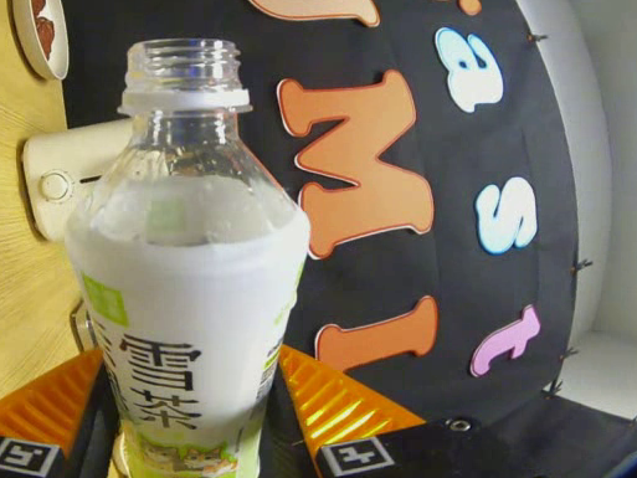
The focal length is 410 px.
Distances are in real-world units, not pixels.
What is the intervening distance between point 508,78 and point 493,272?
53.8 cm

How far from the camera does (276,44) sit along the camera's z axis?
62.2cm

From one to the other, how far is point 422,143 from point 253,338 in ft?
2.44

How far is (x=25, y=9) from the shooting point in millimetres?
275

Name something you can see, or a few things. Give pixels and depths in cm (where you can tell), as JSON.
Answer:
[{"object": "knob", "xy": [61, 186], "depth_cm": 29.9}, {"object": "clear plastic bottle", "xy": [184, 273]}, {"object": "small round dish", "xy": [42, 19]}]

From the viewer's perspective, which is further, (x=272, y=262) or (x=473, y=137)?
(x=473, y=137)

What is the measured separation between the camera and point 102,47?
0.51 metres

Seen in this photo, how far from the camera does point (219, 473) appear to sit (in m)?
0.13

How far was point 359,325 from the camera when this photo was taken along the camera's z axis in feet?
2.46

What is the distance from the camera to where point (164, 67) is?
0.244ft

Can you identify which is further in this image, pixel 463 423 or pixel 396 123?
pixel 396 123

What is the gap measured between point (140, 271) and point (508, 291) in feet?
3.34

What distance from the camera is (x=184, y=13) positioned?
553 millimetres

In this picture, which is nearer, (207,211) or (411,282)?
(207,211)

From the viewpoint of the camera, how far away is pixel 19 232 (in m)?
0.27

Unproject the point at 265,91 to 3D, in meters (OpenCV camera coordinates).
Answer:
(-0.079, -0.275, 0.622)

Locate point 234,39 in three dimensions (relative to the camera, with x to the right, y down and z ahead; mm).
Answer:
(-124, -380, 592)

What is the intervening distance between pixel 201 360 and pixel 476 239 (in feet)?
2.80
